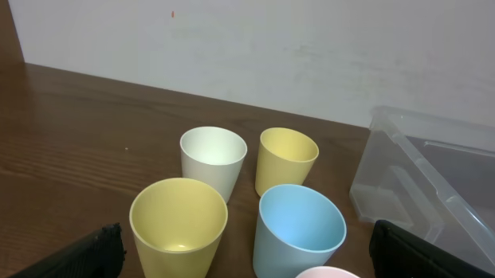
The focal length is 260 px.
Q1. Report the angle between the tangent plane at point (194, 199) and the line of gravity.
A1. Roughly 12 deg.

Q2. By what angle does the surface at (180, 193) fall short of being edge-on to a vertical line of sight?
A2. Roughly 13 deg.

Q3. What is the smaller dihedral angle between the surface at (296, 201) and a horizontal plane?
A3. Roughly 81 deg.

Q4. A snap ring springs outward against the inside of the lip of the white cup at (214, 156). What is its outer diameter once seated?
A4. Roughly 7.3 cm.

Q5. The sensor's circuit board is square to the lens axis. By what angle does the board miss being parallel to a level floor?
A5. Roughly 59 deg.

